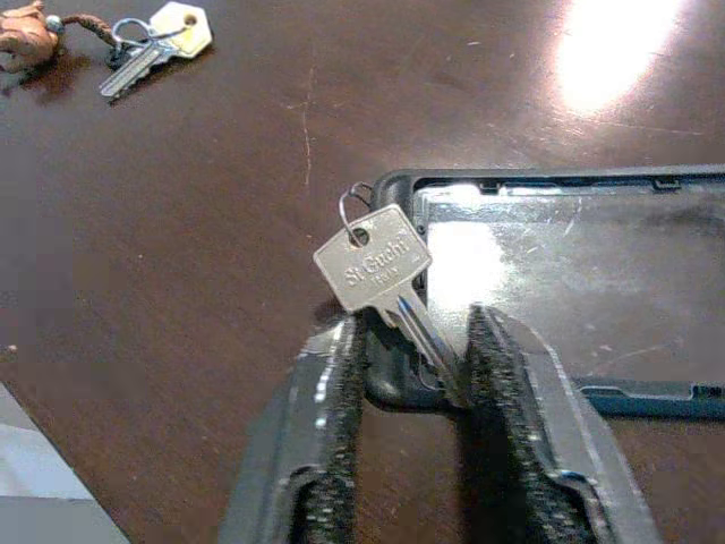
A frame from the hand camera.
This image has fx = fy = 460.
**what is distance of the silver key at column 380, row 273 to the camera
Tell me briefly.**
About 11.0 cm from the camera.

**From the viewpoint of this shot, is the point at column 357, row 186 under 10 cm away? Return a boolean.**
False

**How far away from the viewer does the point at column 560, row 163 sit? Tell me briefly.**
The camera is 14.6 cm from the point at column 560, row 163.

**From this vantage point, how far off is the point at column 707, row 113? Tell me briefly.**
It's roughly 14.6 cm from the lens.

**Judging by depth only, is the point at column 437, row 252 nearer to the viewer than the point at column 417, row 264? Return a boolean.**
False

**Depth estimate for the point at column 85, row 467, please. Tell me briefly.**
Somewhere near 11.8 cm.

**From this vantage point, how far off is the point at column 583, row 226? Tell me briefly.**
That's 13.2 cm.

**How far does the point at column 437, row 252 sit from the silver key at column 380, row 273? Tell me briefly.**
Estimated: 3.0 cm.

